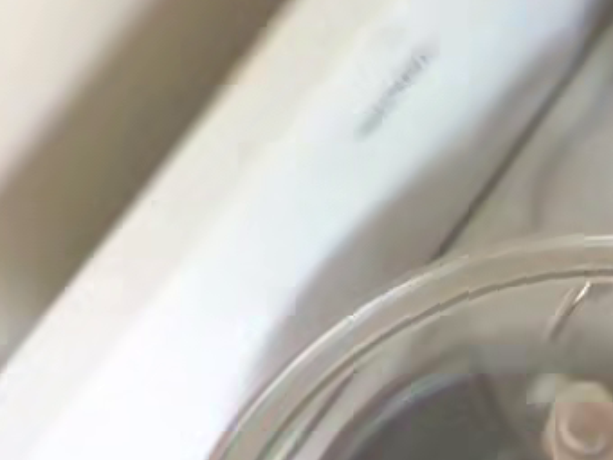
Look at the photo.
closest between point column 586, row 85 and point column 206, row 367: point column 206, row 367
point column 206, row 367 distance from point column 213, row 386 (centimeters): 1
distance camera to point column 417, row 134 (centimeters): 39
point column 222, row 139 depth value (centimeters): 36
viewer distance to point column 213, row 386 (centimeters): 38
point column 42, row 368 camera range (centimeters): 36
point column 132, row 85 distance to camera (centimeters): 51
real distance point column 586, row 85 to point column 417, row 134 (centimeters): 9
